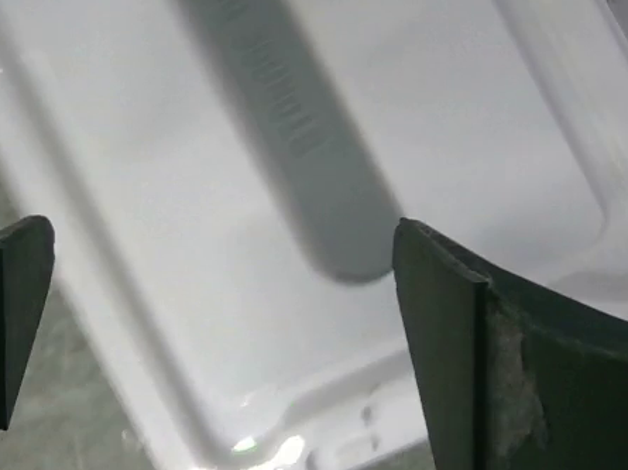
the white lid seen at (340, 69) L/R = Right
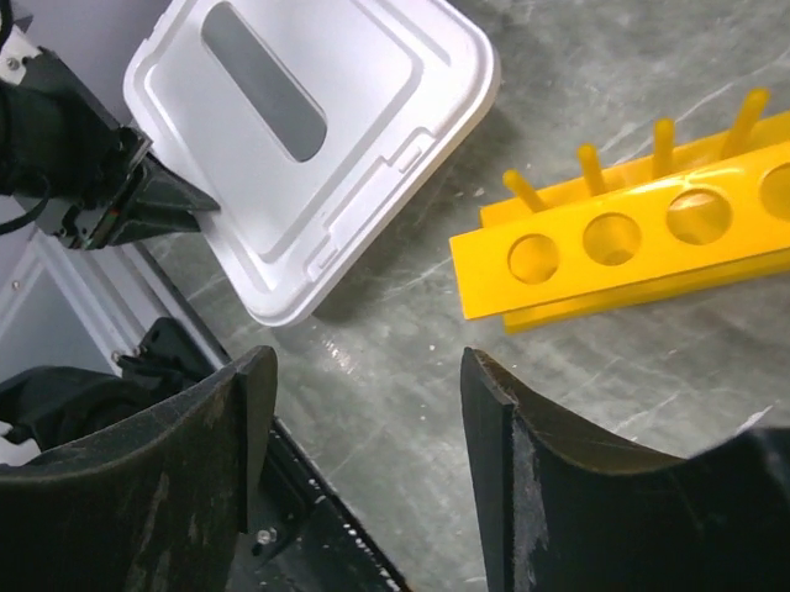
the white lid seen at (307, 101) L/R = Left
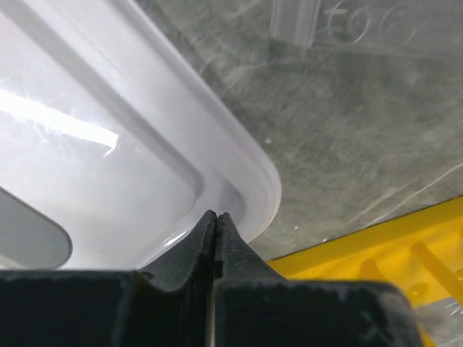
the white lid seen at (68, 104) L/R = Left
